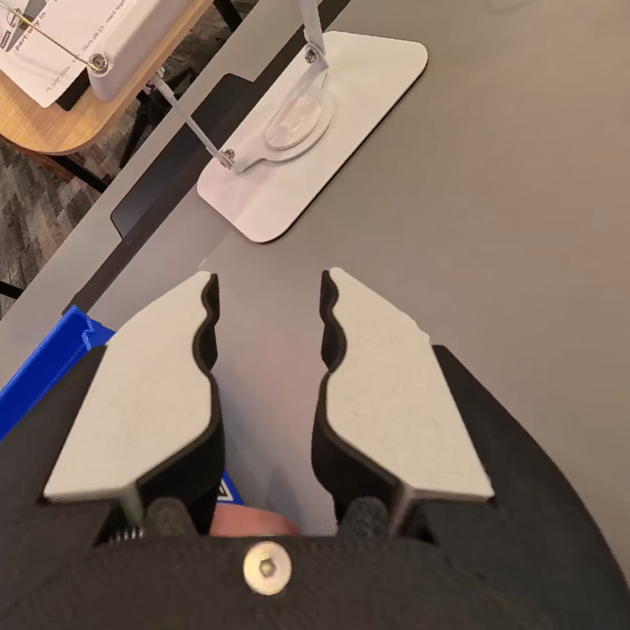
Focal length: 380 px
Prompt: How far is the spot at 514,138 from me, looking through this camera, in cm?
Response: Approximately 27.6 cm.

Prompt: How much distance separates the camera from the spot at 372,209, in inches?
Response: Estimated at 12.1 in.

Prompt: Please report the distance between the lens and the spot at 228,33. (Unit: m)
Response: Around 2.014 m.

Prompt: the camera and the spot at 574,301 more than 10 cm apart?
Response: Yes

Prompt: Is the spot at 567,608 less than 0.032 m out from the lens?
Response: No

